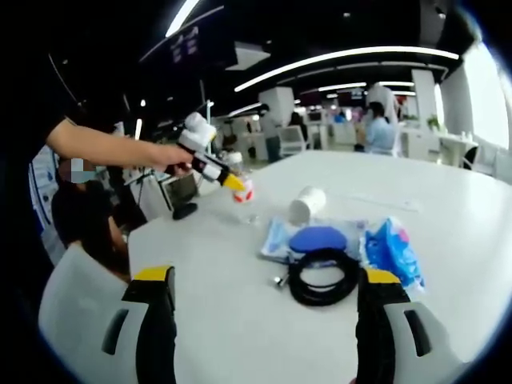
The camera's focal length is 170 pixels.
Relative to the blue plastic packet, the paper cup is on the left in the image.
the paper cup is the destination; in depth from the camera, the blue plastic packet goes farther
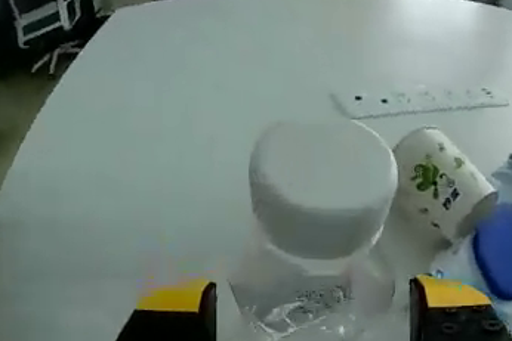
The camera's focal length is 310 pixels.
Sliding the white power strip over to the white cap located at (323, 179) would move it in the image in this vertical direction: down.
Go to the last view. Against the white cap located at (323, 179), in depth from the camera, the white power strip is farther.
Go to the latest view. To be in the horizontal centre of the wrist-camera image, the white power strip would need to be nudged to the left.
